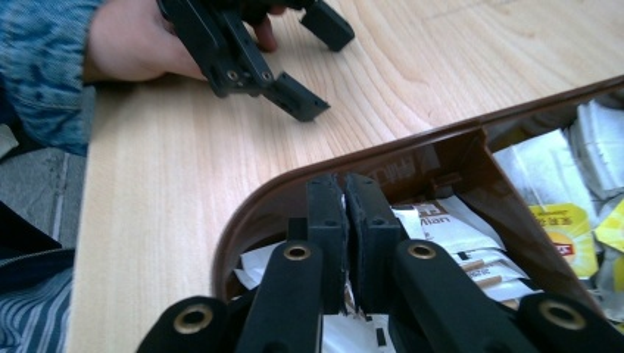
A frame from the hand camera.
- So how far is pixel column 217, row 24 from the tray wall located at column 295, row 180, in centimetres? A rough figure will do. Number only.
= 11
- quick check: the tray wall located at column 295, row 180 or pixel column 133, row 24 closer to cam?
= tray wall located at column 295, row 180
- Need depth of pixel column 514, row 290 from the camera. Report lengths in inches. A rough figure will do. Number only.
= 5
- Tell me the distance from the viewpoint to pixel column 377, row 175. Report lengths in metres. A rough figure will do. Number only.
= 0.15
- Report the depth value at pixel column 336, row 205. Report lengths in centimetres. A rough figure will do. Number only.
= 9
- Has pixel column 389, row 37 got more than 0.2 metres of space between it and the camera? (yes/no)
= Yes.
